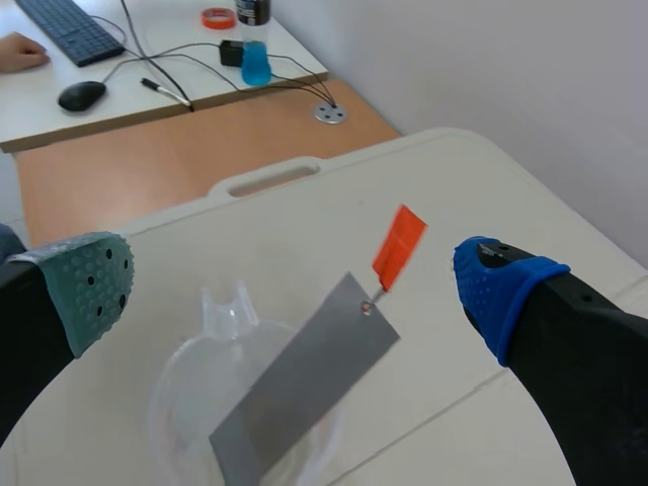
estimated depth of pixel (360, 265): 363 mm
depth at pixel (532, 316): 86 mm
depth reading for pixel (345, 450): 268 mm
pixel (515, 65) range from camera: 565 mm
extra camera distance pixel (162, 396) compared to pixel (469, 266): 90 mm
pixel (341, 145) distance to camera: 801 mm
spatial distance pixel (345, 450) to pixel (360, 265): 154 mm
